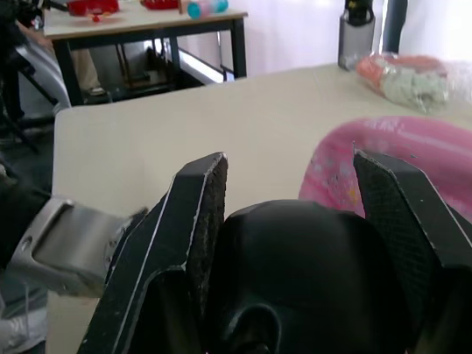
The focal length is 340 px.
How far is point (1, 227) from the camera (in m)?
0.238
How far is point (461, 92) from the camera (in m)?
0.602
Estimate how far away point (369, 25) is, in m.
0.841
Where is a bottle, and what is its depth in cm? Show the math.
Position in the image: (356, 18)
Edges: (340, 25), (374, 27)
Size in the image = sqrt((374 - 340)**2 + (27 - 25)**2) = 34 px
Actual size ~ 8.4 cm
Depth = focal length * actual size / size in the image = 340 * 8.4 / 34 = 84.0 cm
